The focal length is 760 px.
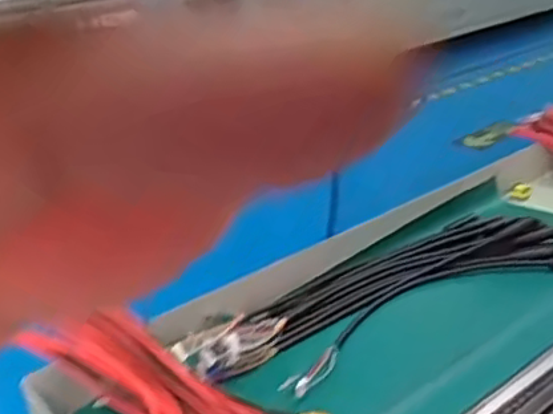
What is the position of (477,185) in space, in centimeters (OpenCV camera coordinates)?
(23.6, -2.6, 89.4)

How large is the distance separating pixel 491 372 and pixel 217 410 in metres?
0.237

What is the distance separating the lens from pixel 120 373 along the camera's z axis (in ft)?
1.831

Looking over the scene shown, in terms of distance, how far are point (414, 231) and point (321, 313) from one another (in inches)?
6.67

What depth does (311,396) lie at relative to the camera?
23.18 inches

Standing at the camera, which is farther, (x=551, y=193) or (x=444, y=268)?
(x=551, y=193)

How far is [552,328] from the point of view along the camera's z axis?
66.5 cm

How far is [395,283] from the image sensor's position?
0.742 m

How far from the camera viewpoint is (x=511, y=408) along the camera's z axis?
23.38 inches

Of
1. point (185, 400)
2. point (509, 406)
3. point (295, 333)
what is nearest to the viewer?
point (185, 400)

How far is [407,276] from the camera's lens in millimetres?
752

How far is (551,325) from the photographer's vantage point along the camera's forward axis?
0.670 m

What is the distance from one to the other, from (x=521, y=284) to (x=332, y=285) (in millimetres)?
181

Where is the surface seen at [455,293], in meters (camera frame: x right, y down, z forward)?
(0.168, 0.082, 0.718)

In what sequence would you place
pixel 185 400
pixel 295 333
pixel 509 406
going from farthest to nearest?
pixel 295 333, pixel 509 406, pixel 185 400

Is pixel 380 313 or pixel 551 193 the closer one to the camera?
pixel 380 313

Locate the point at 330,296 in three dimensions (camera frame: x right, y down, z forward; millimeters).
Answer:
(51, 85, 720)

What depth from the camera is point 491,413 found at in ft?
1.916

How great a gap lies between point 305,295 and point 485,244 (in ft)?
0.669

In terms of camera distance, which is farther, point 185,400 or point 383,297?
point 383,297

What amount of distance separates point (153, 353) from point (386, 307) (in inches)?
9.41

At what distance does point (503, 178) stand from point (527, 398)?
0.364 m

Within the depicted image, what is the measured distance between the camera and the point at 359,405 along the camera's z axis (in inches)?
22.82
